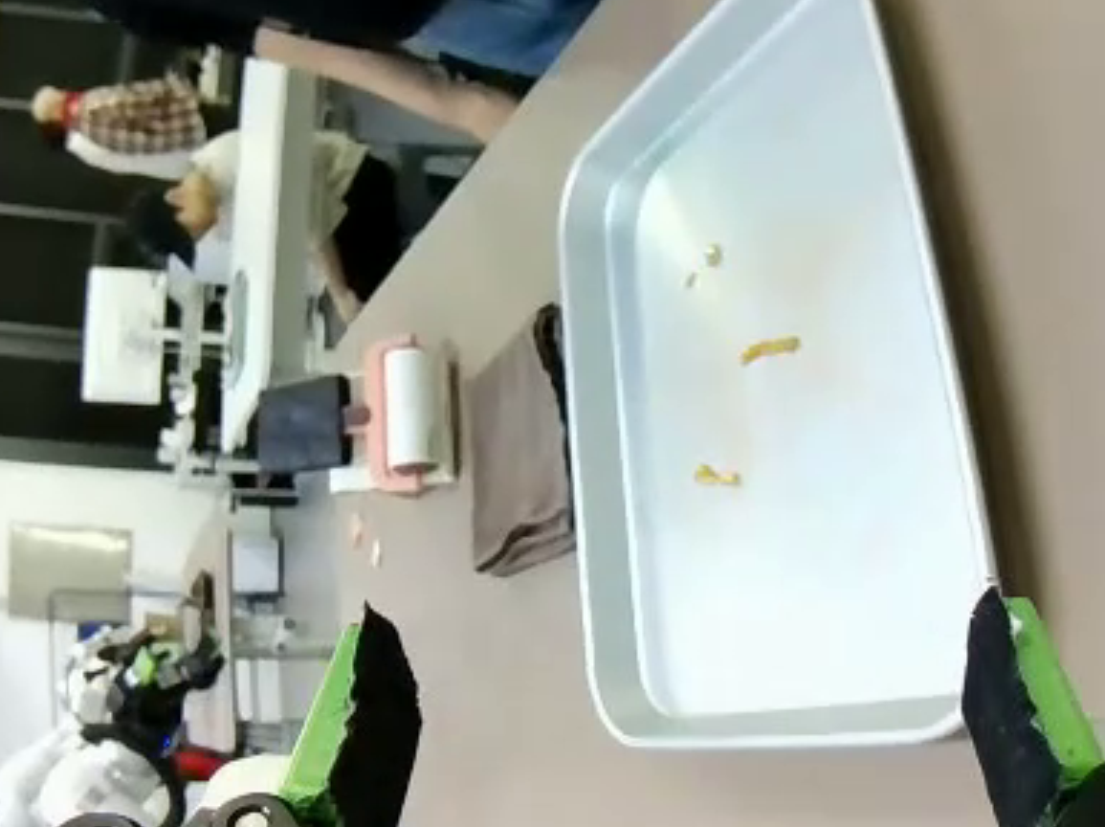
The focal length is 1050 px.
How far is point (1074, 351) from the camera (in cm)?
34.7
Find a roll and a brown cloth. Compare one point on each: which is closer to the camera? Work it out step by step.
Roll: at (406, 368), depth: about 87.9 cm
Brown cloth: at (515, 397), depth: about 75.8 cm
Compare the depths: 75.8 < 87.9
Answer: brown cloth
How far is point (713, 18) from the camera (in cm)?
52.8
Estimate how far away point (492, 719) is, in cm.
78.2
